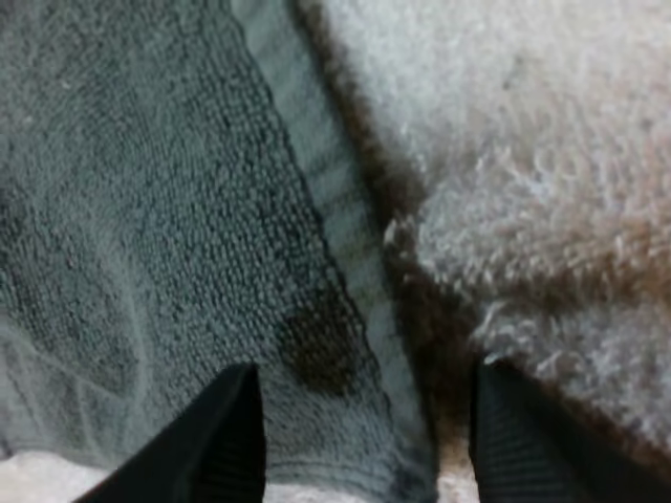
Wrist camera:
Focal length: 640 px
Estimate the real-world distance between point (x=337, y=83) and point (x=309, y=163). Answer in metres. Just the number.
0.020
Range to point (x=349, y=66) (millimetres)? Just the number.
117
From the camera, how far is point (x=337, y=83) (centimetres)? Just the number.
12.0
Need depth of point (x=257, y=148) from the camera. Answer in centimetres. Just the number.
14.0
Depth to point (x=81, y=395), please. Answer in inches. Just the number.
8.0
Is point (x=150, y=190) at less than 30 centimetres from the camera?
yes
